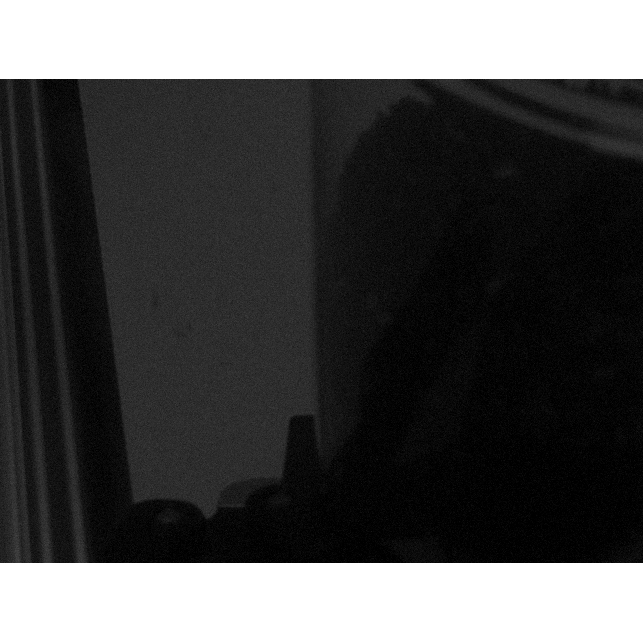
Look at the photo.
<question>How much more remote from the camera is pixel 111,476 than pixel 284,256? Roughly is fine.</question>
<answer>201 mm.</answer>
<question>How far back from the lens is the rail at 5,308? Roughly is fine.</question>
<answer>725 mm.</answer>
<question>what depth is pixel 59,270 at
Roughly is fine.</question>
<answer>788 mm.</answer>
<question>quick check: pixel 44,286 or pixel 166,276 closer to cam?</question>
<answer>Pixel 166,276.</answer>
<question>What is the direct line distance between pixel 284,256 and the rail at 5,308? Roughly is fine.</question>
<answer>321 mm.</answer>
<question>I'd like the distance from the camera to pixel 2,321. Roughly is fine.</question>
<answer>718 mm.</answer>
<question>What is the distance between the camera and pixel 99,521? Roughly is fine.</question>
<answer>666 mm.</answer>
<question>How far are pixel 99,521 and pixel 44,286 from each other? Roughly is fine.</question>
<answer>213 mm.</answer>
